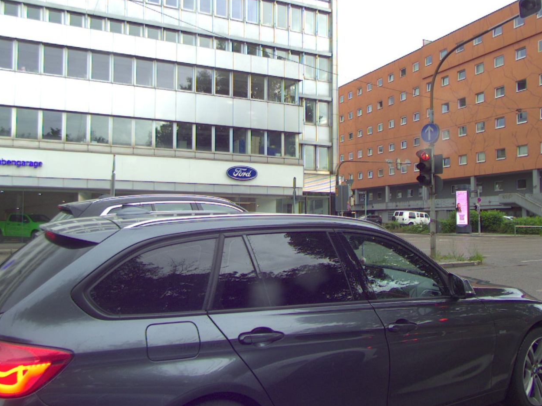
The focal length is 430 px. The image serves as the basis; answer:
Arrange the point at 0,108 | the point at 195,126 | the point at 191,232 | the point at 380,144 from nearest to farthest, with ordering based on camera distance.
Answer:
the point at 191,232
the point at 0,108
the point at 195,126
the point at 380,144

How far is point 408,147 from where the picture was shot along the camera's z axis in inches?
2855

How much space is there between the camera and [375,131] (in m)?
79.5

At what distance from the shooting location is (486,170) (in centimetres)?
6083

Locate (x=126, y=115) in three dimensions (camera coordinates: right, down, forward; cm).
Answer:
(-908, -529, 2598)

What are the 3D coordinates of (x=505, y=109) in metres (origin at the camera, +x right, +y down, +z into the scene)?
(29.88, -11.50, 57.90)

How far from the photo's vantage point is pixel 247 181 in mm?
27316

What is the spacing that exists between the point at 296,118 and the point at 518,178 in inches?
1752

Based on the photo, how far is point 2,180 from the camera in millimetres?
20970

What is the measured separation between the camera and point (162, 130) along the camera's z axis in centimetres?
2811

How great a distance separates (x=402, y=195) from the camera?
77.5 metres

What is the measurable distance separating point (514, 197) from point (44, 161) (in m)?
51.8

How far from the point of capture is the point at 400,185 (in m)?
78.3

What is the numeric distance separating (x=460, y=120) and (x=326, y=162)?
3757cm

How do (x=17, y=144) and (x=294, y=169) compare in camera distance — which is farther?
(x=294, y=169)

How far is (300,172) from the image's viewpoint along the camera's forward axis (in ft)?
95.6

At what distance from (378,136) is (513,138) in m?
24.8

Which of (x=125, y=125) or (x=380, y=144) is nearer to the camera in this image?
(x=125, y=125)

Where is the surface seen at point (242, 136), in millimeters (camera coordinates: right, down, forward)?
(-1894, -4191, 28054)

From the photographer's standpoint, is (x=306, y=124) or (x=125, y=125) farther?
(x=306, y=124)

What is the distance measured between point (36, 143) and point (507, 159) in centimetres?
5557

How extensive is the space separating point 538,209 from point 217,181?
4163 centimetres

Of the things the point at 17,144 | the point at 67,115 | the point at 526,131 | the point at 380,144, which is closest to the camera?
the point at 17,144
